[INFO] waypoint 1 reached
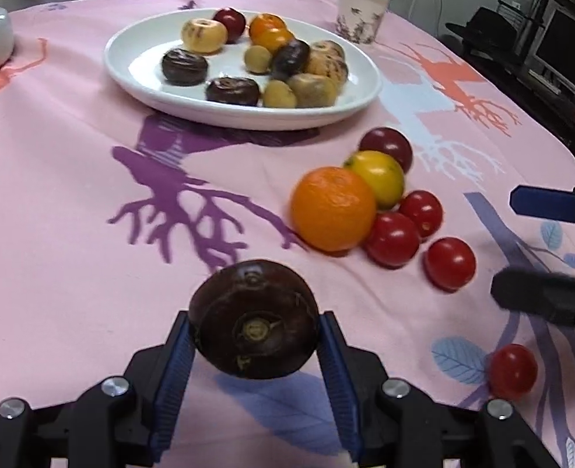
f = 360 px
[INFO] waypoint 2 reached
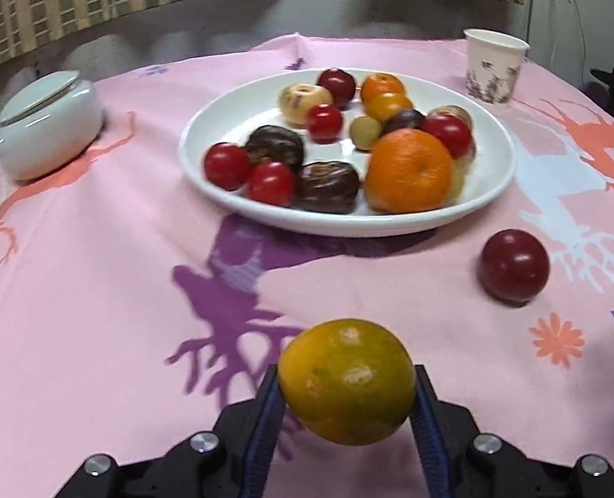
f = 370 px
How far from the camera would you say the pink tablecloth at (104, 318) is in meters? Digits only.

0.185

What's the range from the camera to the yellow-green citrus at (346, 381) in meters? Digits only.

0.090

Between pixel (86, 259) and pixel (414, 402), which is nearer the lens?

pixel (414, 402)

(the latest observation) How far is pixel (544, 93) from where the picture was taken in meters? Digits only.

0.395

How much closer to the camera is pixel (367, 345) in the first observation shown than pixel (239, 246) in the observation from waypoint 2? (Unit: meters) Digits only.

0.051

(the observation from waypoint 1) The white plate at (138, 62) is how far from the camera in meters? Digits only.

0.287

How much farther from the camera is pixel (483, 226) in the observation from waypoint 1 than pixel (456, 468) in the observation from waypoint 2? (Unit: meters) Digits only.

0.180

